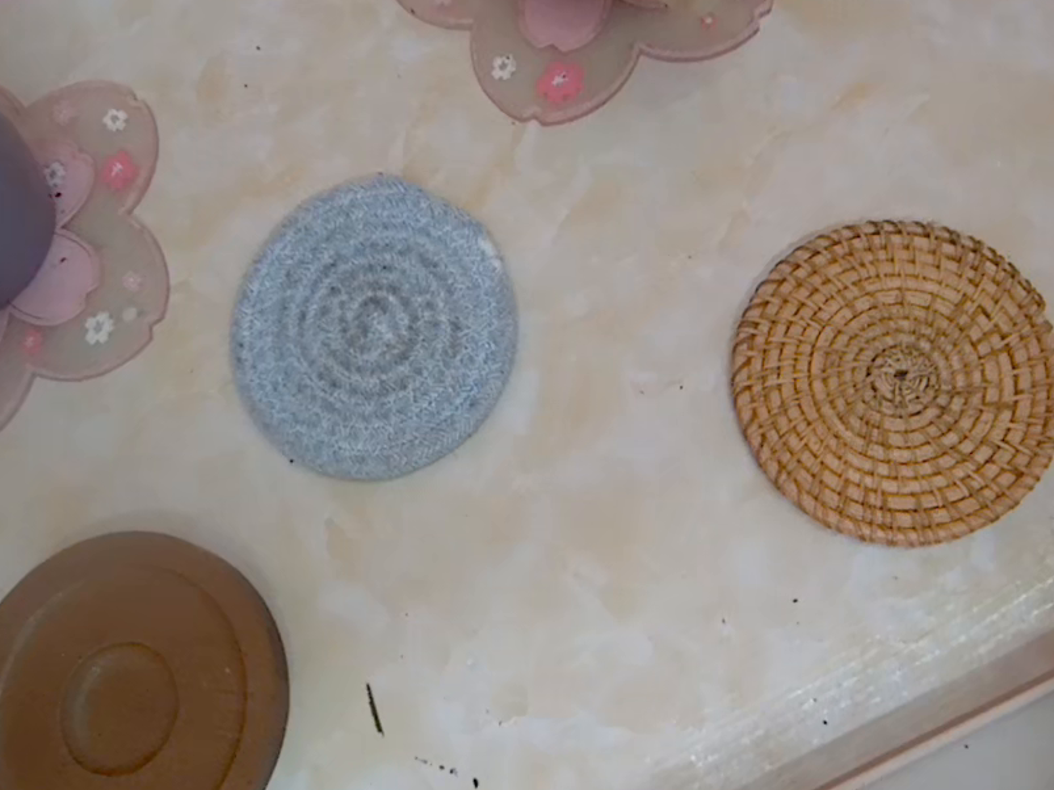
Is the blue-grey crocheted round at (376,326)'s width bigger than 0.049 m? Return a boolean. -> true
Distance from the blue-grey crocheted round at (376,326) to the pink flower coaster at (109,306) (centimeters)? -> 10.7 cm
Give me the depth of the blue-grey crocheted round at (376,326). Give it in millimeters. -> 315 mm
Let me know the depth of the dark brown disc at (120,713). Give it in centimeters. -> 29.1 cm
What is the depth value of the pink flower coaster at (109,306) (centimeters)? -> 33.4 cm
